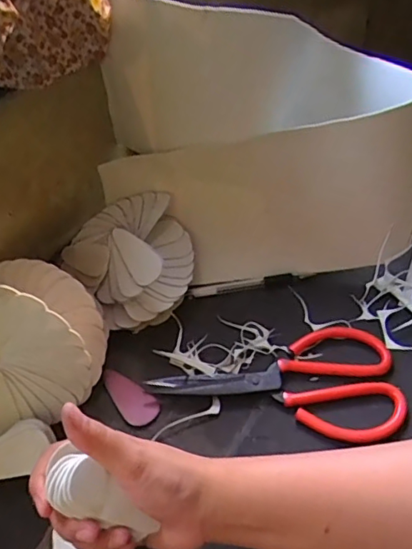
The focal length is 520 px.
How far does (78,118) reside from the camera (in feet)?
1.777

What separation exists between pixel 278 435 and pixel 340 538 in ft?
0.360

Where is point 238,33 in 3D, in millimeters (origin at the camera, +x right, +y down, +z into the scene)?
(30, -224, 486)

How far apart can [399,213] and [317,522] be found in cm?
29.6

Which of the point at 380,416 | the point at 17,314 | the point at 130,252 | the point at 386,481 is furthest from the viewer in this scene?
the point at 130,252

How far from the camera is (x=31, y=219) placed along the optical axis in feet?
1.728

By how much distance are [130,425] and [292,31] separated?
1.300 feet

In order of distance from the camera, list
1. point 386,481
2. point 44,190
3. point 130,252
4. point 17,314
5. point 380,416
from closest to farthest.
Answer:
1. point 386,481
2. point 17,314
3. point 380,416
4. point 130,252
5. point 44,190

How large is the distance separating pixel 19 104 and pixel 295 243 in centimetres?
29.7

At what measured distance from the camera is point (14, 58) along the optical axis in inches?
17.88

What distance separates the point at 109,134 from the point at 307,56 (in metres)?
0.230

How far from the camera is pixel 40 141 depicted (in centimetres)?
50.9

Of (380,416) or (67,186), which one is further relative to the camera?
(67,186)

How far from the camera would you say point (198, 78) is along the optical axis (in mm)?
527

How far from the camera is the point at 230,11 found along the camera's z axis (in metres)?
0.460

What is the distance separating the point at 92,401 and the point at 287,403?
0.551 ft

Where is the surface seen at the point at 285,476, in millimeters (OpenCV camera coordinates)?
(50, 127, 326)

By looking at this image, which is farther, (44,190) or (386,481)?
(44,190)

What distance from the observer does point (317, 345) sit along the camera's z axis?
18.35 inches

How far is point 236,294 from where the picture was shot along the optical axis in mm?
518

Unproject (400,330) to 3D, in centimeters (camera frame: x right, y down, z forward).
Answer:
(17.5, 5.0, 47.3)

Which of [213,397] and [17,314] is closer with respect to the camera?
[17,314]

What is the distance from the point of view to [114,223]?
53.7cm
